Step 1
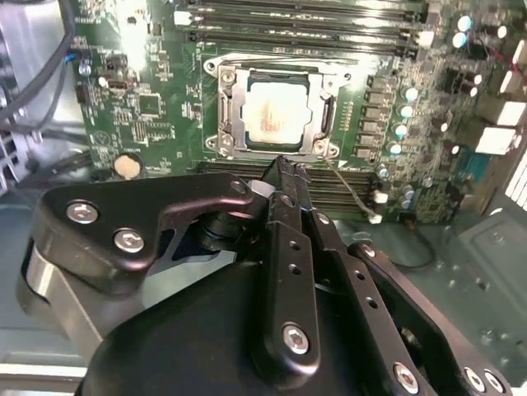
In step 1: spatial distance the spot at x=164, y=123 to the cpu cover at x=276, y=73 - 90 millimeters.
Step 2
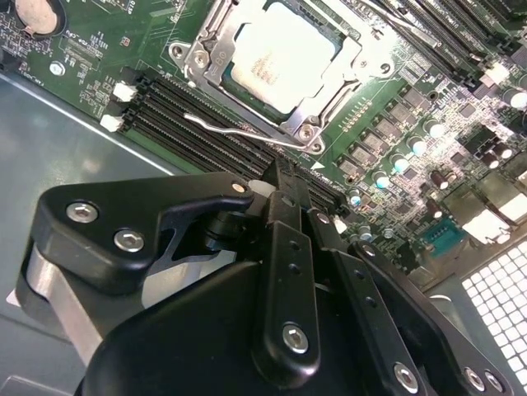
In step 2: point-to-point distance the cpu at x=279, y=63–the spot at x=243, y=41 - 20 millimeters.
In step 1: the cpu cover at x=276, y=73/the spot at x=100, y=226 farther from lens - The cpu cover at x=276, y=73.
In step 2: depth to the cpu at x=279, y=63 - 164 millimeters.
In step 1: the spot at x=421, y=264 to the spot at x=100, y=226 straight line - 233 millimeters.
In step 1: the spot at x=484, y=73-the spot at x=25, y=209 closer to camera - The spot at x=484, y=73.
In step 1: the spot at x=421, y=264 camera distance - 240 millimeters.
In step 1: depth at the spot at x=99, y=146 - 253 millimeters.
